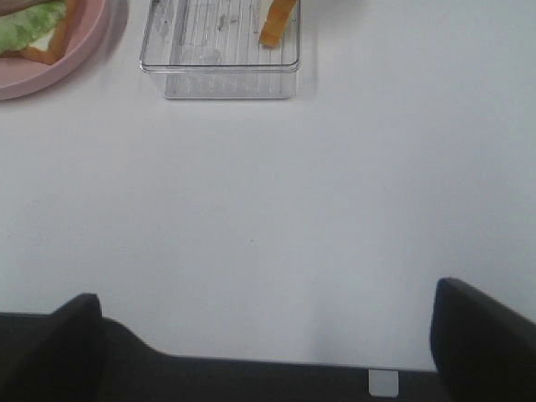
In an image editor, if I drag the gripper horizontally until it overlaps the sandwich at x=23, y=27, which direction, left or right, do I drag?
Left

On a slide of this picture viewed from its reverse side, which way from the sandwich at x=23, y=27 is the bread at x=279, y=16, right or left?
Left

